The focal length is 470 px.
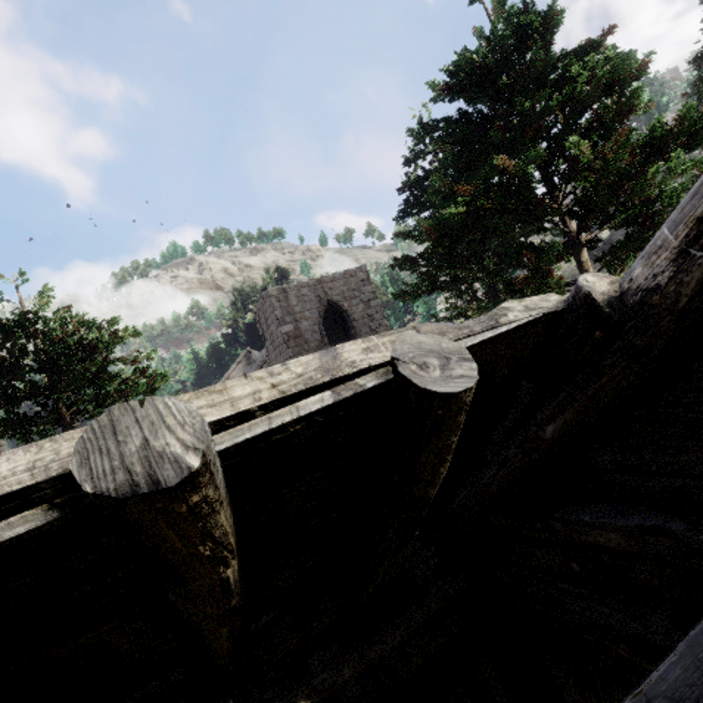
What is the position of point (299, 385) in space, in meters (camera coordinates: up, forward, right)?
(-0.10, 1.47, -0.15)

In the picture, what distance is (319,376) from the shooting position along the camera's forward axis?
1501 mm

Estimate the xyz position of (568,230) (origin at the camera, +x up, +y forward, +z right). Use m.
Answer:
(2.28, 8.37, 4.08)

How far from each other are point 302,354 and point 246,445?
23.7 meters

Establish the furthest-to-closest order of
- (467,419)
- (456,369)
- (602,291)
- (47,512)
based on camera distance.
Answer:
(467,419)
(602,291)
(456,369)
(47,512)

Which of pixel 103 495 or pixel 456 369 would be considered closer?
pixel 103 495

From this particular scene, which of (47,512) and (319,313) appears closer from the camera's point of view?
(47,512)

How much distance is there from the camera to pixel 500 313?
184 centimetres

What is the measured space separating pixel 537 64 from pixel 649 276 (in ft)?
21.7

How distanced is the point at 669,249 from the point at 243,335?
62.7 metres

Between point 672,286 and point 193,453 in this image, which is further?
point 672,286

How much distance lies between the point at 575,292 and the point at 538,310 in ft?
0.56

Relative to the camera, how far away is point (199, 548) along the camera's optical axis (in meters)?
1.35

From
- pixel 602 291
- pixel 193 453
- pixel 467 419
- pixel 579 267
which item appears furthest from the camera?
pixel 579 267

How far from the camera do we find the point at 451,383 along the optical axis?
1467 millimetres

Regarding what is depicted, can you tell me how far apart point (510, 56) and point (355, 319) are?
63.4 ft

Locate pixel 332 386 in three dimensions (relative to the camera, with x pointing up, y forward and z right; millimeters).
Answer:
(-107, 1533, -55)

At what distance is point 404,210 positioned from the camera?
56.8 ft

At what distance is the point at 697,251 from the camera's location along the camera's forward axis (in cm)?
147

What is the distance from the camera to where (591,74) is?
6.58 metres

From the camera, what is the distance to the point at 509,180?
679cm

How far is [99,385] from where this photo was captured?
40.7 feet

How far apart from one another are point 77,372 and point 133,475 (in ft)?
41.3
